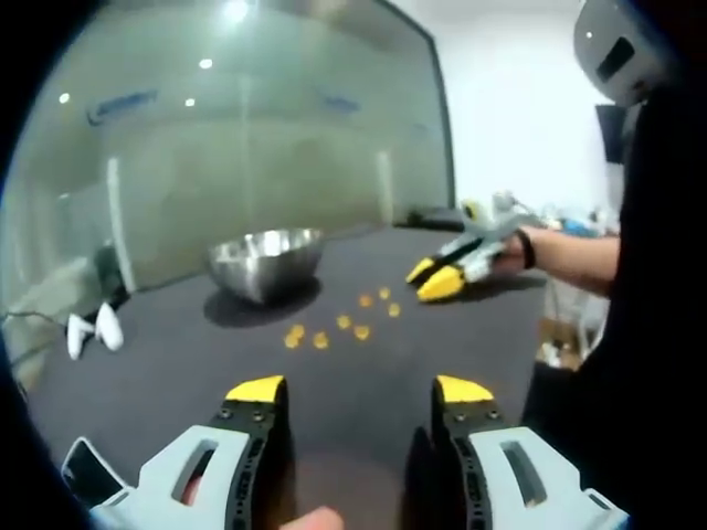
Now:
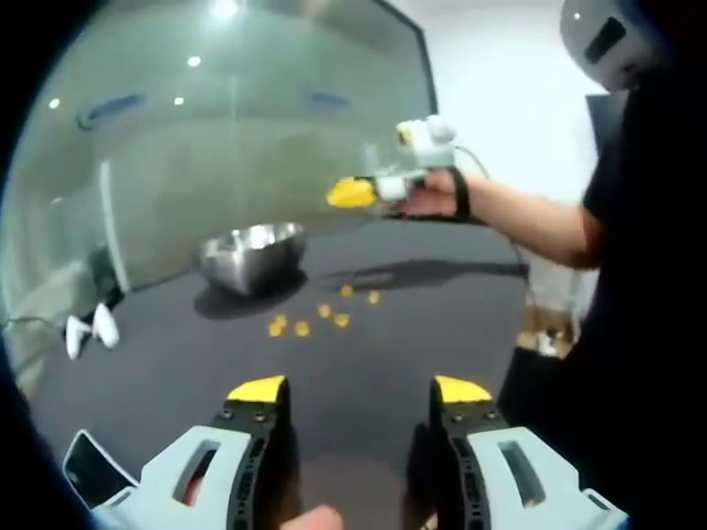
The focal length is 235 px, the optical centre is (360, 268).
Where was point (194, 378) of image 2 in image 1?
[205, 390]
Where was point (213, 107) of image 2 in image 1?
[225, 108]
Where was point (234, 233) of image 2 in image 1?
[247, 238]
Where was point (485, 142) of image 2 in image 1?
[495, 151]
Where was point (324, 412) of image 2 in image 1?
[347, 431]
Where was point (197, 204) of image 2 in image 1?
[207, 207]
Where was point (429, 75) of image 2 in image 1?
[440, 82]
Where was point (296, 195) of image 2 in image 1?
[308, 201]
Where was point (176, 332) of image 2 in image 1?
[184, 339]
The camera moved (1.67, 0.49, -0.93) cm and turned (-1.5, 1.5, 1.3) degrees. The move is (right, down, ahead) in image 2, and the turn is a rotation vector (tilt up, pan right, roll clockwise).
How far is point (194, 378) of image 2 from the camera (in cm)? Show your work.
Same point in image 1: (205, 390)
Lens distortion: too large to triangulate
Estimated depth ≈ 17.2 cm
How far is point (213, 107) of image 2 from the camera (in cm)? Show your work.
Same point in image 1: (225, 108)
Lens distortion: too large to triangulate
Estimated depth ≈ 45.8 cm
